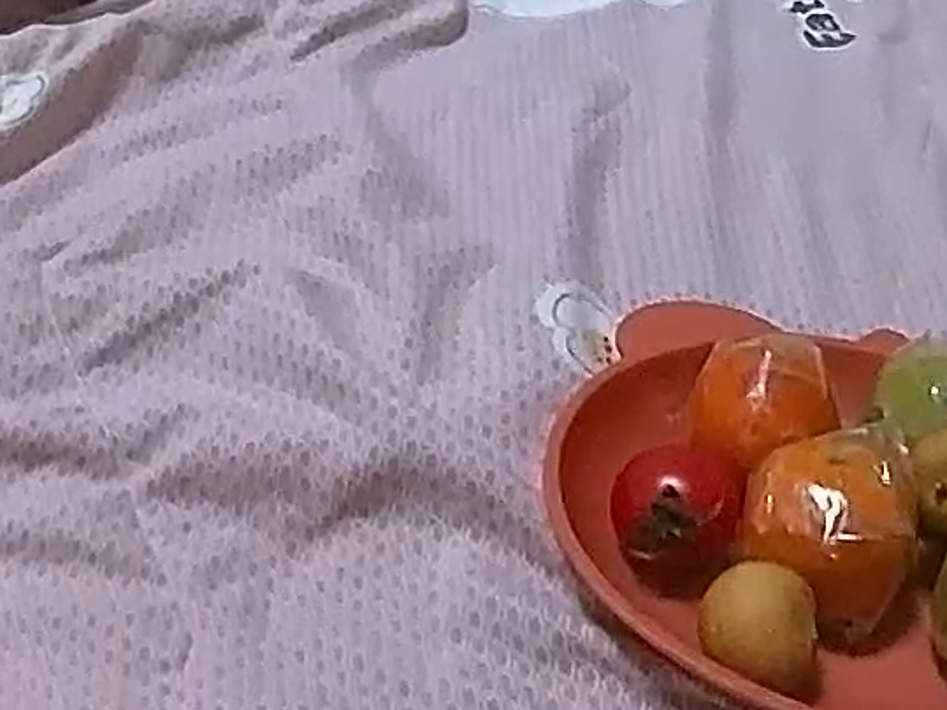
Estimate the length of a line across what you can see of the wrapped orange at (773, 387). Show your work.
Actual span ≈ 3.6 cm
Endpoints: (691, 430), (822, 362)
Span in pixels = √((822 − 691)² + (430 − 362)²) = 148 px
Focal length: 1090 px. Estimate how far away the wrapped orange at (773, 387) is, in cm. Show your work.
Depth = focal length × actual span ÷ span in pixels = 1090 × 3.6 ÷ 148 = 26.5 cm
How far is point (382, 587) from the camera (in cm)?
23.7
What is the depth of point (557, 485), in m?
0.232
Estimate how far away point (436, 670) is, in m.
0.221
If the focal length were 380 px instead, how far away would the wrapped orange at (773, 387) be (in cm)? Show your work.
Depth = focal length × actual span ÷ span in pixels = 380 × 3.6 ÷ 148 = 9.2 cm
